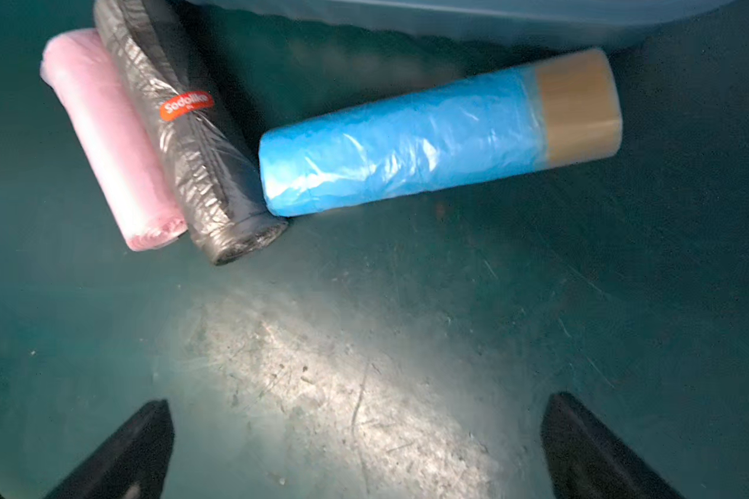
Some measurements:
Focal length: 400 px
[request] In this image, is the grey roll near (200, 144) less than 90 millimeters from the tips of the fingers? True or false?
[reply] false
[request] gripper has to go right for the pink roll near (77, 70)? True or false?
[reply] false
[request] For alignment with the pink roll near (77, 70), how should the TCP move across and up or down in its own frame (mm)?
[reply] left by 158 millimeters; up by 50 millimeters
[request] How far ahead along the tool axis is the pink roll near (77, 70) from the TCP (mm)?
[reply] approximately 178 millimeters
